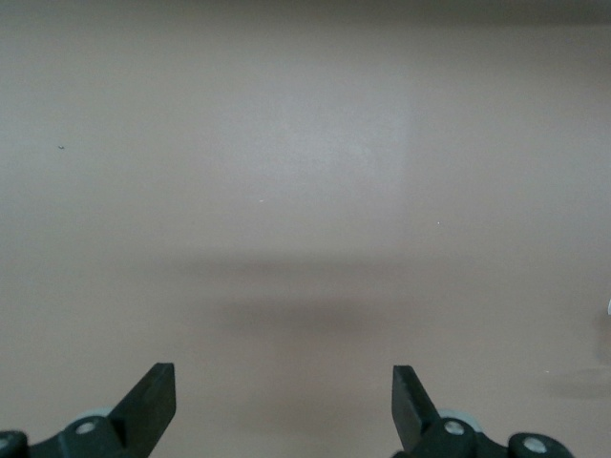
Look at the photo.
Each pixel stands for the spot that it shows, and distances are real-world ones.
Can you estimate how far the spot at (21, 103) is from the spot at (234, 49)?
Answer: 13.2 inches.
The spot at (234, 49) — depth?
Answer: 21.8 inches.
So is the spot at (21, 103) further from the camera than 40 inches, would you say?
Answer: No.
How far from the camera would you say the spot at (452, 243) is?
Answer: 22.9 inches.
